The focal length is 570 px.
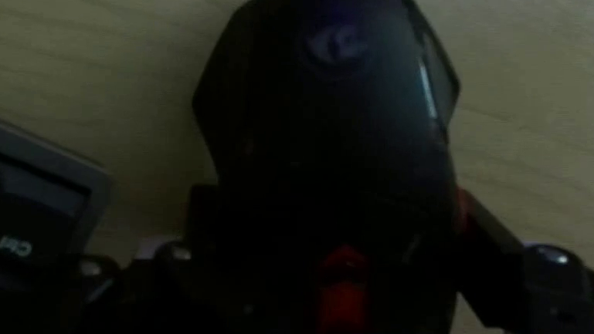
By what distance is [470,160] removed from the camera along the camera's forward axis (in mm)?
220

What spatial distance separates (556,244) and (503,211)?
3.9cm

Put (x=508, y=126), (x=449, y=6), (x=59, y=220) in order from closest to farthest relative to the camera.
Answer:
(x=59, y=220) → (x=449, y=6) → (x=508, y=126)

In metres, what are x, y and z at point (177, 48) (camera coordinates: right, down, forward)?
(-0.033, -0.033, 0.155)

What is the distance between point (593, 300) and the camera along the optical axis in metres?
0.111

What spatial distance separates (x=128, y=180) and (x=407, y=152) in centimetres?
7.8

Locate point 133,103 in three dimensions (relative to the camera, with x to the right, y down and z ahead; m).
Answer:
(-0.045, -0.018, 0.153)

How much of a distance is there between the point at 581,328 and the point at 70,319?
0.278 ft

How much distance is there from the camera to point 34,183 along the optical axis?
122 mm

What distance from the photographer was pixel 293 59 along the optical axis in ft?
0.424

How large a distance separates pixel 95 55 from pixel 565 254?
122 mm

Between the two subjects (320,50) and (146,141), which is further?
(146,141)

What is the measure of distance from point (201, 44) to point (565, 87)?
15.0cm

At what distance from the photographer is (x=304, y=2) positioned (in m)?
0.132

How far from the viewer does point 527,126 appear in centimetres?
22.9

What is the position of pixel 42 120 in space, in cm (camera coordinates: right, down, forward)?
(-6.7, -1.2, 14.2)

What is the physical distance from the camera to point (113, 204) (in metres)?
0.157

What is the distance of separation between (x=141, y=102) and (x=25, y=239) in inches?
2.00

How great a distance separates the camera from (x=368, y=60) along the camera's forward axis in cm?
13.0

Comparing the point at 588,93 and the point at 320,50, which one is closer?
the point at 320,50

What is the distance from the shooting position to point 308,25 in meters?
0.131

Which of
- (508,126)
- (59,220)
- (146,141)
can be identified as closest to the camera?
(59,220)

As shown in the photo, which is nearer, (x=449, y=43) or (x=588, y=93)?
(x=449, y=43)
